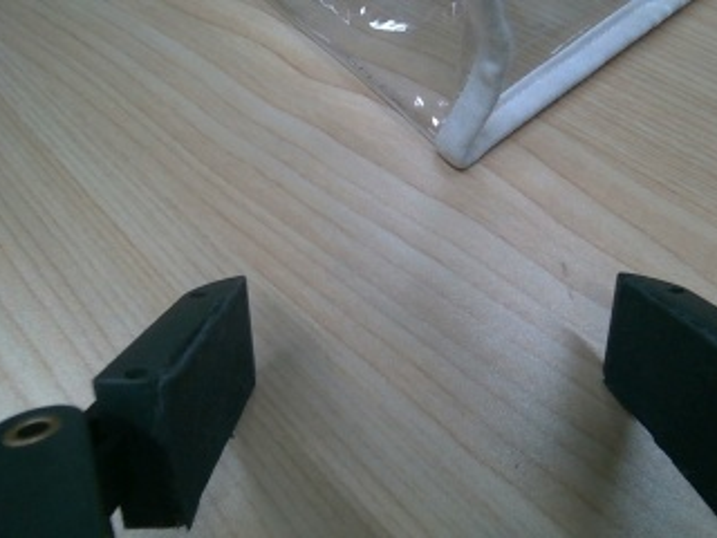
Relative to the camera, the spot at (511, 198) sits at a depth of 124 mm.
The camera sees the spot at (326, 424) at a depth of 98 mm.
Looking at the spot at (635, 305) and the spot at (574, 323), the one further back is the spot at (574, 323).
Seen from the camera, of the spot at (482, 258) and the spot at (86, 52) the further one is the spot at (86, 52).
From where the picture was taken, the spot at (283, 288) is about 114 mm away.
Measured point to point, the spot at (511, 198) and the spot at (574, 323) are 36 mm apart.
